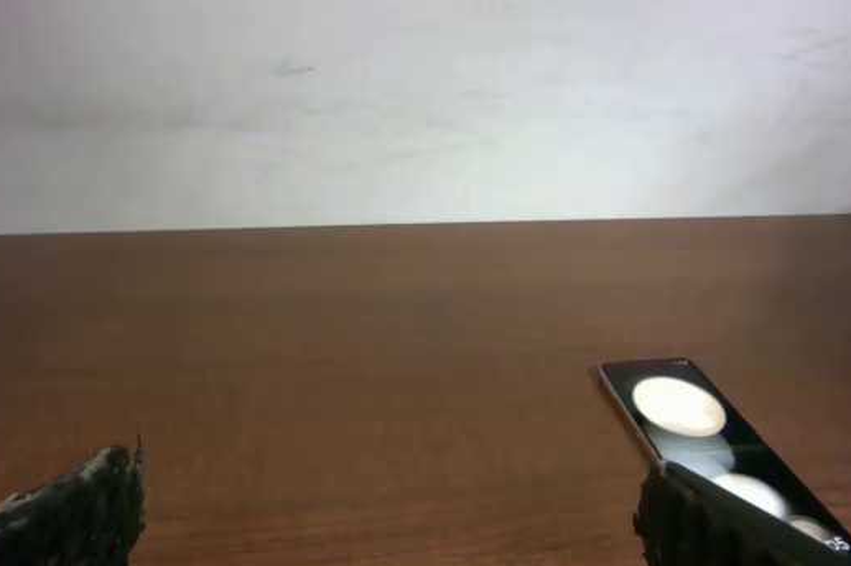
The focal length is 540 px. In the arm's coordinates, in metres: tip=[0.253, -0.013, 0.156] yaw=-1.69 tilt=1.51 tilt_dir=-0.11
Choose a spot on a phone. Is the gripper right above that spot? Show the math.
Phone: at (698, 435)
Where the gripper would land: below the image
Offset right in the image ≈ 0.185 m
Offset up in the image ≈ 0.182 m
Image right, in the arm's axes = (cos(yaw), sin(yaw)) = (cos(-1.69), sin(-1.69)) = (-0.119, -0.993)
Image up, in the arm's axes = (-sin(yaw), cos(yaw)) = (0.993, -0.119)
Move = offset right × image right + offset up × image up = 0.185 × (-0.119, -0.993) + 0.182 × (0.993, -0.119) = (0.159, -0.205) m
Goal = tip + move = (0.253, -0.013) + (0.159, -0.205) = (0.412, -0.218) m
Length of the move = √(0.159² + (-0.205)²) = 0.259 m
Lined up (within 0.02 m)? 0.259 ≥ 0.02, so no
